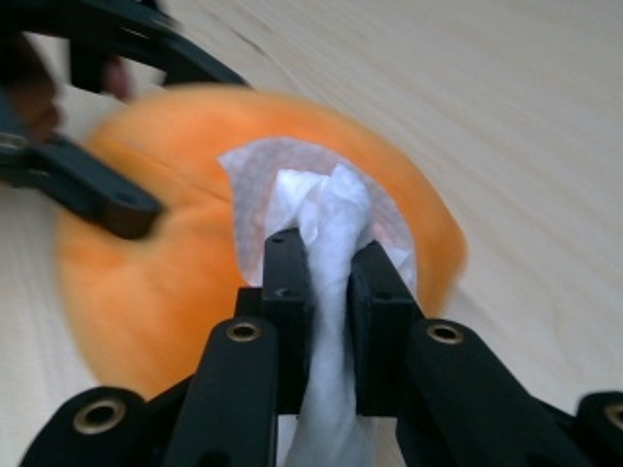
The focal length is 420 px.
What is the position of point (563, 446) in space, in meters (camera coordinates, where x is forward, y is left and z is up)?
(0.048, -0.027, -0.023)

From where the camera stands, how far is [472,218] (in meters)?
0.227

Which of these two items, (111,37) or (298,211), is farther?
(111,37)

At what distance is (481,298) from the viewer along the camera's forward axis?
197mm

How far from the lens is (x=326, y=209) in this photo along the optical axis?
0.098 m

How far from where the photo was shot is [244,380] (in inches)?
2.25

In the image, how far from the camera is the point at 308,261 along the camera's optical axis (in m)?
0.092

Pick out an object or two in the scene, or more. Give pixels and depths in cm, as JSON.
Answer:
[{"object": "white wet wipe", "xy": [322, 209], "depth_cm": 9.8}]

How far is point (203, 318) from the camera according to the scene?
0.096m

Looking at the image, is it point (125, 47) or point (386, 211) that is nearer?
point (386, 211)

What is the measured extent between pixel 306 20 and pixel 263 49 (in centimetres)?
6.1

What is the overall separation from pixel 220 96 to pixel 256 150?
0.031 m

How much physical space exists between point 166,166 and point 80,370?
11.1cm

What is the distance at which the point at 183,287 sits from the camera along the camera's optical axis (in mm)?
95

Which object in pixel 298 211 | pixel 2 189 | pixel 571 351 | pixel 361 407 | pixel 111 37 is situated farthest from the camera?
pixel 2 189

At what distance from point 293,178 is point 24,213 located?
0.630ft

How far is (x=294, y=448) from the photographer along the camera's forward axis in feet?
0.258

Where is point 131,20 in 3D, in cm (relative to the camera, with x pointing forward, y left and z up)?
(15.5, 6.9, 8.1)
